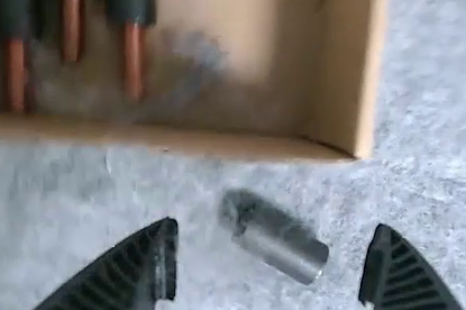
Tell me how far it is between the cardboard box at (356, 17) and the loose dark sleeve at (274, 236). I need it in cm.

8.3

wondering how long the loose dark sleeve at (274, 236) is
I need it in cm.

4.5

